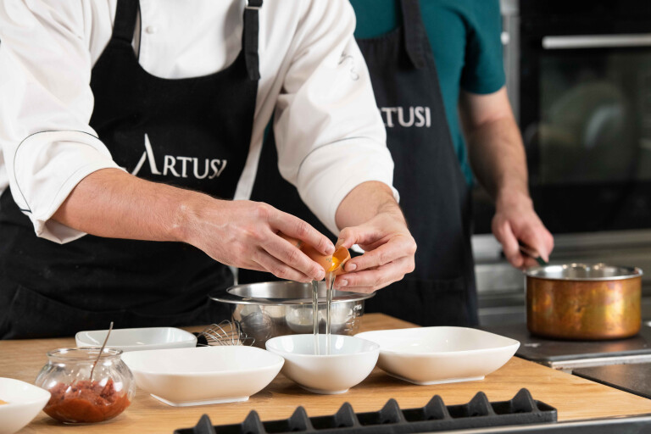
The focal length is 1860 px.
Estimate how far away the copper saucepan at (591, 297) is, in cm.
237.7
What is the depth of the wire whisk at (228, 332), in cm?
226.7
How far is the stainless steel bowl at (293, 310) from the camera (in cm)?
224.0
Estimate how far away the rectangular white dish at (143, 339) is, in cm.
229.3
